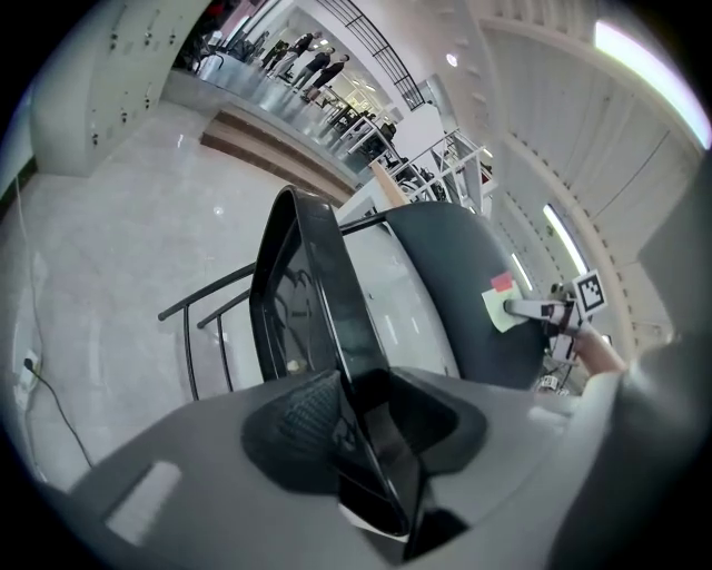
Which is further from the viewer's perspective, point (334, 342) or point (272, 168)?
point (272, 168)

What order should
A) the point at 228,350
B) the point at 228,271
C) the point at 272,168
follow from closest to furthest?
the point at 228,350 < the point at 228,271 < the point at 272,168

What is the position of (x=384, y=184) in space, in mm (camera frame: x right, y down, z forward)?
(63, -280, 414)

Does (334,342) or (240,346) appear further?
(240,346)

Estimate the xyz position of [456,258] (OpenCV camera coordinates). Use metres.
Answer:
(0.168, -0.050, 0.271)

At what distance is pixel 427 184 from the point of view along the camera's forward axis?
1.999m

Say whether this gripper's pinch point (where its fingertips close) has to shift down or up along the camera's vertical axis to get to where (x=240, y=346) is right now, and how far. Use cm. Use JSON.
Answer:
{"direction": "down", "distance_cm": 19.9}

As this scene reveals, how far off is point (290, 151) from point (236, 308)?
1606 millimetres

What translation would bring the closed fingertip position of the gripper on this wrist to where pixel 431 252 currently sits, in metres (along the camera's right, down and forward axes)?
(0.119, -0.117, 0.180)

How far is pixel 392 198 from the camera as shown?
1.311ft

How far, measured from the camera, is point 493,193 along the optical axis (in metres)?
3.216

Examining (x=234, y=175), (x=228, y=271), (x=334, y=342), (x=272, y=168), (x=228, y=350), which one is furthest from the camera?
(x=272, y=168)

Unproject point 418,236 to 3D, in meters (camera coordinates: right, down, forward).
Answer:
(0.108, -0.095, 0.300)

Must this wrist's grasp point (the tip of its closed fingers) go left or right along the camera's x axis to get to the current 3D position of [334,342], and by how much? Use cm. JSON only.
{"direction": "left", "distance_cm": 2.4}

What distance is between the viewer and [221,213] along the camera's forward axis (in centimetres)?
75.1

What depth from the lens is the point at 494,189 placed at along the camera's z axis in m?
3.112

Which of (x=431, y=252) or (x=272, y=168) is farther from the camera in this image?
(x=272, y=168)

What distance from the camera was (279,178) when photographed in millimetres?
1276

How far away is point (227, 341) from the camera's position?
56.4 cm

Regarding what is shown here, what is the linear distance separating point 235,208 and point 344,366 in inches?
46.39

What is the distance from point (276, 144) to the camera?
121.0cm

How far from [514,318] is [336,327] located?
291mm

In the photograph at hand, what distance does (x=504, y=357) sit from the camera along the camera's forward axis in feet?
0.710

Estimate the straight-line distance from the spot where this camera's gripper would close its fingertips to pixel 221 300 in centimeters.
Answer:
79.5

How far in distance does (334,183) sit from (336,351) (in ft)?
7.273

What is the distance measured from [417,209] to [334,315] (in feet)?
0.950

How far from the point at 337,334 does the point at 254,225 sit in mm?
1107
